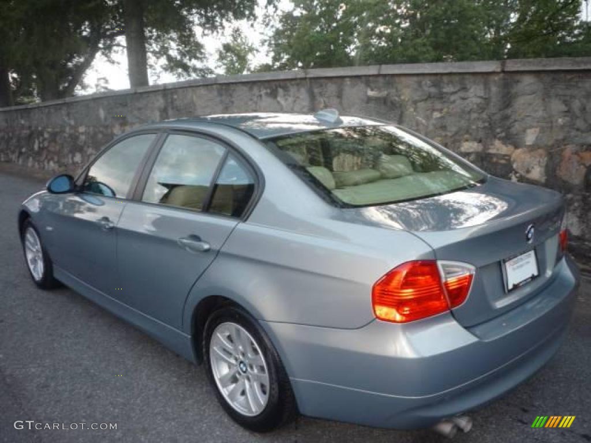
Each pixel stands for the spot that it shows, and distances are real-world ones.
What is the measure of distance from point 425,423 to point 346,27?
120 feet

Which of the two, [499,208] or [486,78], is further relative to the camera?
[486,78]

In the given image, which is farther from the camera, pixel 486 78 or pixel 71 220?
pixel 486 78

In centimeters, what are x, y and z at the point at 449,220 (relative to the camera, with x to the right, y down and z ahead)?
(62, -1, 214)

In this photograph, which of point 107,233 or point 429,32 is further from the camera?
point 429,32

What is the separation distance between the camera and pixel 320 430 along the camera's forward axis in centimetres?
254

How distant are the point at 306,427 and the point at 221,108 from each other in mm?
7157

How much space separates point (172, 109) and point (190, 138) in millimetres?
7406

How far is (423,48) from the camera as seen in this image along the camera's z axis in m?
30.9

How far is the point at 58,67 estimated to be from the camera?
2545 cm

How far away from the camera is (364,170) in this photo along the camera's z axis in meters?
2.71

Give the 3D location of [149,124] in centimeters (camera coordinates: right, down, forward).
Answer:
(-95, -63, 344)

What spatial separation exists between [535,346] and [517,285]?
282mm

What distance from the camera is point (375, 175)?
8.79 ft

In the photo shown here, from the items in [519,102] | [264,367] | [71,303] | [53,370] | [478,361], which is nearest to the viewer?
[478,361]

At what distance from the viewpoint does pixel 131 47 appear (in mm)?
13133

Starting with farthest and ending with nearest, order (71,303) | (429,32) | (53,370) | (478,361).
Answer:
(429,32) → (71,303) → (53,370) → (478,361)

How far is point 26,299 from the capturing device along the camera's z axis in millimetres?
4418

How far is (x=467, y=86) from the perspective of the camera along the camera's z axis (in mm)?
5617

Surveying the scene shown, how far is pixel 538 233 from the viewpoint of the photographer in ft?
7.68

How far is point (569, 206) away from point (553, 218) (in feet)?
9.25

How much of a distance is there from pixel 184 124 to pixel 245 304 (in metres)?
1.31

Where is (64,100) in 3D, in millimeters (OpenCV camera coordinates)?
(-5710, -3009, 13125)
